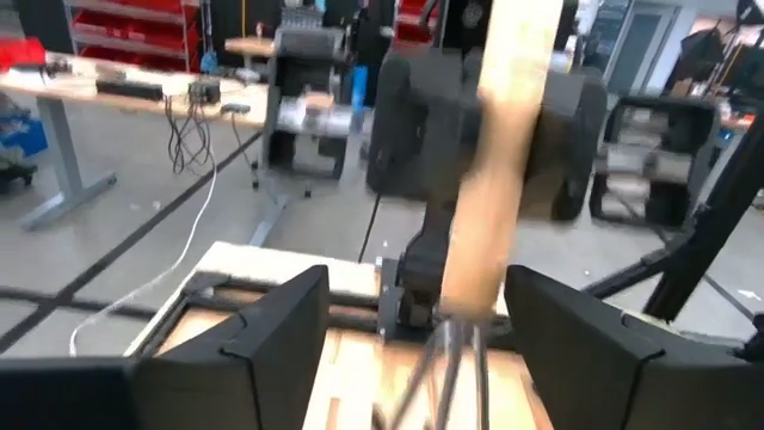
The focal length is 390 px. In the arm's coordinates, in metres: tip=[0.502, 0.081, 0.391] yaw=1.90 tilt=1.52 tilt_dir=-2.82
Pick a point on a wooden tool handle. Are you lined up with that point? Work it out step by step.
Wooden tool handle: pixel (523, 19)
Going straight down, the gripper lands at: (421, 285)
Offset right in the picture ~ 0.013 m
Offset up in the picture ~ 0.011 m
Picture right, in the arm's axes = (cos(yaw), sin(yaw)) = (cos(1.90), sin(1.90)) = (-0.323, 0.946)
Picture up, in the arm's axes = (-sin(yaw), cos(yaw)) = (-0.946, -0.323)
Move = offset right * picture right + offset up * picture up = 0.013 * (-0.323, 0.946) + 0.011 * (-0.946, -0.323) = (-0.015, 0.009) m
New position = tip + move = (0.502, 0.081) + (-0.015, 0.009) = (0.487, 0.090) m
Length of the move = sqrt((-0.015)**2 + 0.009**2) = 0.017 m
Lined up (within 0.02 m)? 0.017 < 0.02, so yes
